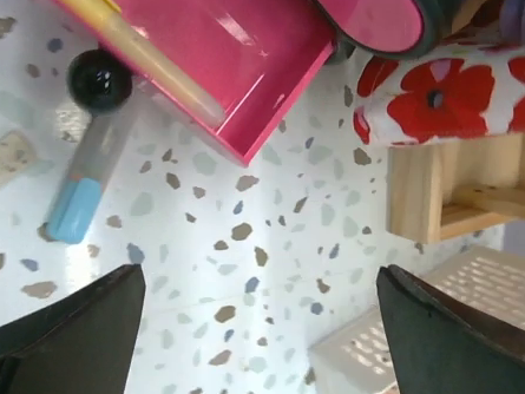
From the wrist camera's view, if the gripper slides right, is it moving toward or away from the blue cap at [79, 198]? Away from
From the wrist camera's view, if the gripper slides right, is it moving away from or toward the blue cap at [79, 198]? Away from
